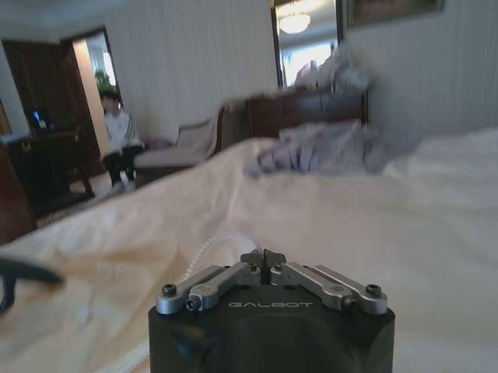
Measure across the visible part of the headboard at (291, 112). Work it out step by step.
Real size ≈ 112.2 cm
Opposite edges: (250, 119), (367, 102)
Apparent size = √((367 - 250)² + (119 - 102)²) = 118 px
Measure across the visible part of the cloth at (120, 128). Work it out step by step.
Real size ≈ 37.6 cm
Opposite edges: (117, 115), (125, 146)
Apparent size = √((125 - 117)² + (146 - 115)²) = 32 px
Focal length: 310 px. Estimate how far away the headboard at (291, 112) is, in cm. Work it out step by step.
Distance = focal length × real size / apparent size = 310 × 112.2 / 118 = 294.8 cm
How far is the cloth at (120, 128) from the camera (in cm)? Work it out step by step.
Distance = focal length × real size / apparent size = 310 × 37.6 / 32 = 364.2 cm
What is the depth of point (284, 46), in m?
3.215
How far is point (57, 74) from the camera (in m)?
4.381
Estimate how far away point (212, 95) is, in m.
3.770
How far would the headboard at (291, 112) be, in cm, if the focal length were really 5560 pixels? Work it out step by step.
Distance = focal length × real size / apparent size = 5560 × 112.2 / 118 = 5286.7 cm
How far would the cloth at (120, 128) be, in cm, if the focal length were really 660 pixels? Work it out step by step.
Distance = focal length × real size / apparent size = 660 × 37.6 / 32 = 775.5 cm
